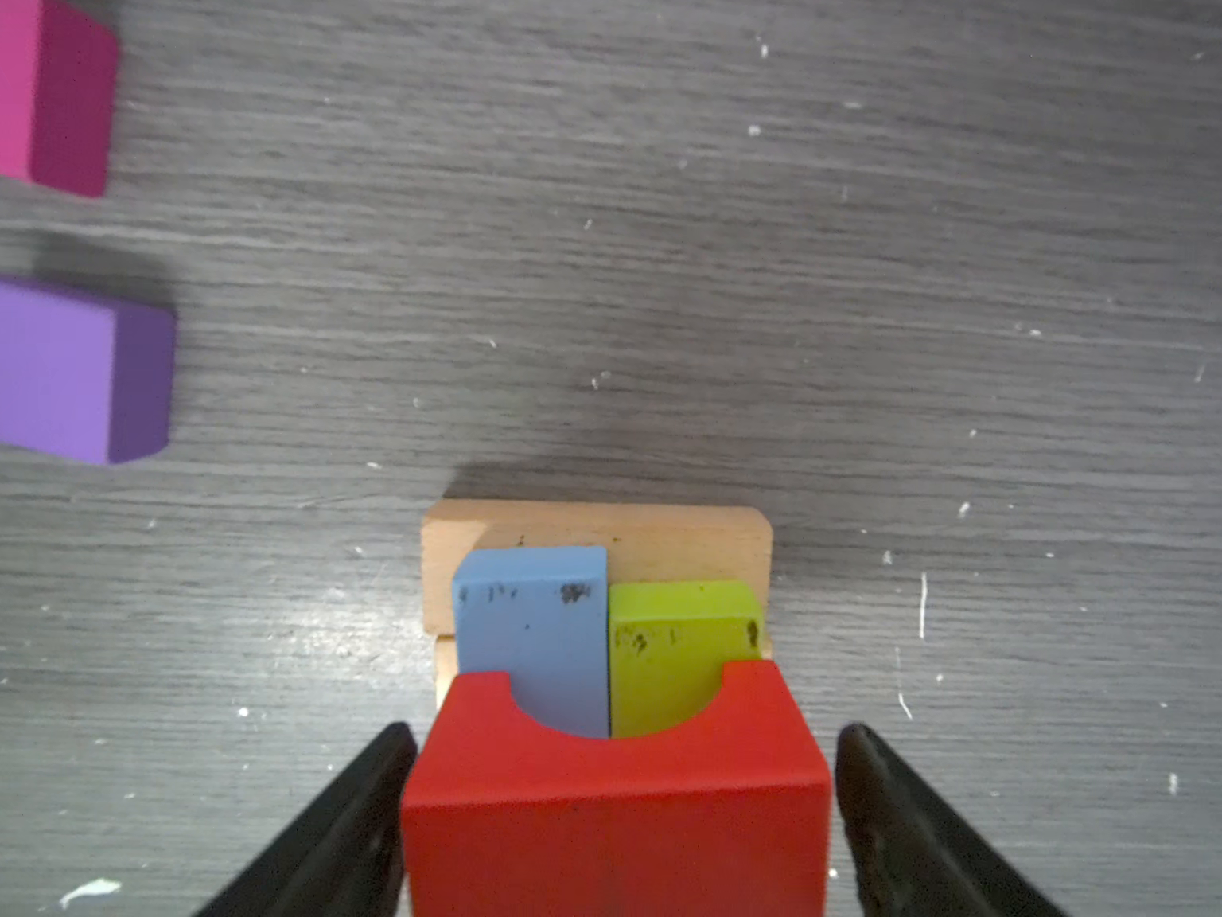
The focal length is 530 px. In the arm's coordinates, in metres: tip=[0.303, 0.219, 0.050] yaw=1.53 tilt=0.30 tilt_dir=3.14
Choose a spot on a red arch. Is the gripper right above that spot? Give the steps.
Red arch: at (616, 806)
Where the gripper would land: (625, 748)
Gap right in the image: about -0.001 m
Gap up in the image: about 0.008 m (measured parallel to the ground, though from here the point appears below the landing spot)
Image right, in the arm's axes = (cos(yaw), sin(yaw)) = (cos(1.53), sin(1.53)) = (0.041, 0.999)
Image up, in the arm's axes = (-sin(yaw), cos(yaw)) = (-0.999, 0.041)
Move = gap right * image right + gap up * image up = -0.001 * (0.041, 0.999) + 0.008 * (-0.999, 0.041) = (-0.008, -0.001) m
Goal = tip + move = (0.303, 0.219) + (-0.008, -0.001) = (0.295, 0.218) m
Length of the move = sqrt((-0.008)^2 + (-0.001)^2) = 0.008 m
Lined up (within 0.02 m)? 0.008 < 0.02, so yes
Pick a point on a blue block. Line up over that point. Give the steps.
Blue block: at (531, 631)
Where the gripper would land: (625, 748)
Gap right in the image: about -0.018 m
Gap up in the image: about 0.016 m
Image right, in the arm's axes = (cos(yaw), sin(yaw)) = (cos(1.53), sin(1.53)) = (0.041, 0.999)
Image up, in the arm's axes = (-sin(yaw), cos(yaw)) = (-0.999, 0.041)
Move = gap right * image right + gap up * image up = -0.018 * (0.041, 0.999) + 0.016 * (-0.999, 0.041) = (-0.017, -0.017) m
Goal = tip + move = (0.303, 0.219) + (-0.017, -0.017) = (0.286, 0.202) m
Length of the move = sqrt((-0.017)^2 + (-0.017)^2) = 0.024 m
Lined up to begin with (within 0.02 m)? 0.024 >= 0.02, so no
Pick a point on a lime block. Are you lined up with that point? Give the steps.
Lime block: at (675, 639)
Where the gripper would land: (625, 748)
Gap right in the image: about 0.009 m
Gap up in the image: about 0.014 m
Image right, in the arm's axes = (cos(yaw), sin(yaw)) = (cos(1.53), sin(1.53)) = (0.041, 0.999)
Image up, in the arm's axes = (-sin(yaw), cos(yaw)) = (-0.999, 0.041)
Move = gap right * image right + gap up * image up = 0.009 * (0.041, 0.999) + 0.014 * (-0.999, 0.041) = (-0.014, 0.010) m
Goal = tip + move = (0.303, 0.219) + (-0.014, 0.010) = (0.289, 0.229) m
Length of the move = sqrt((-0.014)^2 + 0.010^2) = 0.017 m
Lined up (within 0.02 m)? 0.017 < 0.02, so yes
